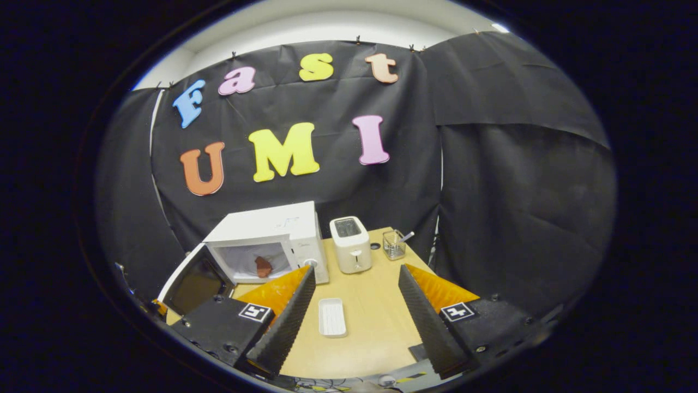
From where this photo was taken, how far away is the white microwave? -> 49.1cm or so.
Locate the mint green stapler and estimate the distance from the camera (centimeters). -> This photo doesn't show any mint green stapler.
Which of the spot at pixel (242, 293) and the spot at pixel (306, 85) is at the greater distance from the camera? -> The spot at pixel (306, 85), I'd say.
